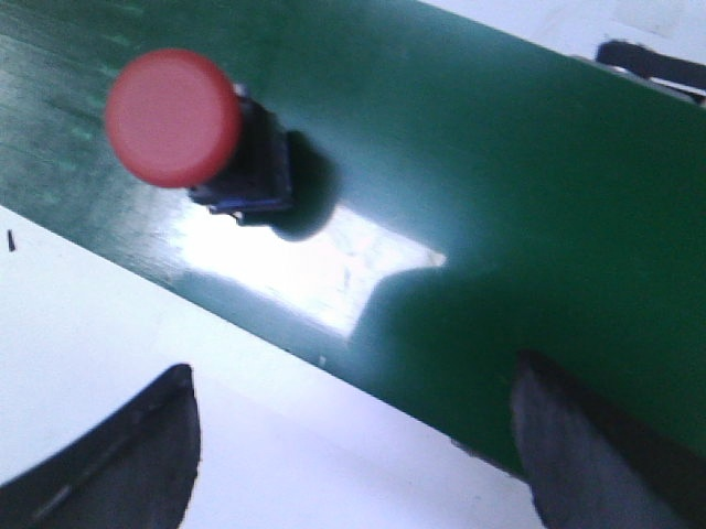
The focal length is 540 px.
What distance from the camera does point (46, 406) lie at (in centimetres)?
30.3

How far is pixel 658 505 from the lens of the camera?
0.065 m

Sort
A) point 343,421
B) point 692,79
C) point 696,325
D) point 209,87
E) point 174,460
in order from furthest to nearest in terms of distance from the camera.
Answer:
point 343,421
point 692,79
point 696,325
point 209,87
point 174,460

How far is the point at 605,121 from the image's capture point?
7.95 inches

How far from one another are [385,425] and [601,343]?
12.1 centimetres

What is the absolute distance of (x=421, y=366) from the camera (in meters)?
0.207

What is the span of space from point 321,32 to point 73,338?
0.214 meters

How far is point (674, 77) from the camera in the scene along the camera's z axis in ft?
0.721

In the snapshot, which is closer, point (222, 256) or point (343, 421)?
point (222, 256)

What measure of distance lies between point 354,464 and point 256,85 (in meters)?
0.189

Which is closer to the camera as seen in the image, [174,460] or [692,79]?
[174,460]

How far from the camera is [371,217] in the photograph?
21.3cm

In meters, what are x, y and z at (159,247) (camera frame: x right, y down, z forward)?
(-0.078, -0.002, 0.224)

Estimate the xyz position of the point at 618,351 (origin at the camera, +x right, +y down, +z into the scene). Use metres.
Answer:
(0.097, 0.036, 0.197)

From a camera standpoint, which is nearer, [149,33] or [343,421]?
[149,33]

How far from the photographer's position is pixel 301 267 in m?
0.216

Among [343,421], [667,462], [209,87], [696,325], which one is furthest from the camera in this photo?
[343,421]

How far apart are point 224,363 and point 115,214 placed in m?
0.103

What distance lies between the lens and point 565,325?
7.88 inches

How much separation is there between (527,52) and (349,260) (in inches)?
4.11

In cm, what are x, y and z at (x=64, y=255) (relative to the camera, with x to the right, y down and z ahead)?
(-16.0, 0.2, 30.8)

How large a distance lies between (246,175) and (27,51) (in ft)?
0.479

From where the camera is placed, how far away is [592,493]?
83 mm
